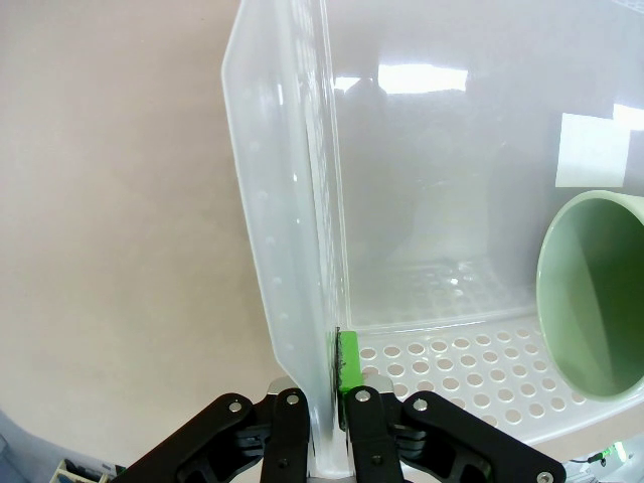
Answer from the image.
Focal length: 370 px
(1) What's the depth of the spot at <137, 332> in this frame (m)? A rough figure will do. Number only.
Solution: 0.21
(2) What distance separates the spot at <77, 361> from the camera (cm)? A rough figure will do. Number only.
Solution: 23
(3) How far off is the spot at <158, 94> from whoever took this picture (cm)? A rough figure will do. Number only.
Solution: 14
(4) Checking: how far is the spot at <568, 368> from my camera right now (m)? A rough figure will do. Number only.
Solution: 0.15
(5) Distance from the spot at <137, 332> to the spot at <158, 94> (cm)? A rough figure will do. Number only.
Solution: 14
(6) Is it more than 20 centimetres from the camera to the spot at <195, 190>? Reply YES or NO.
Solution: NO
